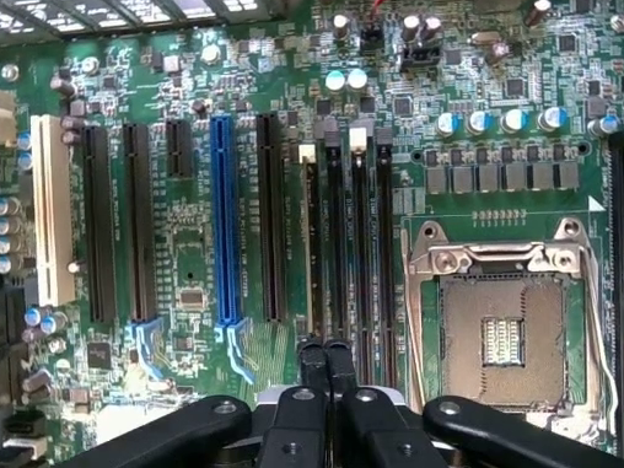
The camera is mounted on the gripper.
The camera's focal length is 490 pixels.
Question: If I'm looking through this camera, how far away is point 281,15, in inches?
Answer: About 8.1 in.

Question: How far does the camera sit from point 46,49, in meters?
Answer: Roughly 0.220 m.

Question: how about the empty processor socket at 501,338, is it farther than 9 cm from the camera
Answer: yes

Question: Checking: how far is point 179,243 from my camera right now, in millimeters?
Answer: It's roughly 220 mm from the lens.

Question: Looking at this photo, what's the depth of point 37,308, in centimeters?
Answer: Roughly 22.0 cm from the viewpoint.

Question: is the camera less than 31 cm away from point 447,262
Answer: yes

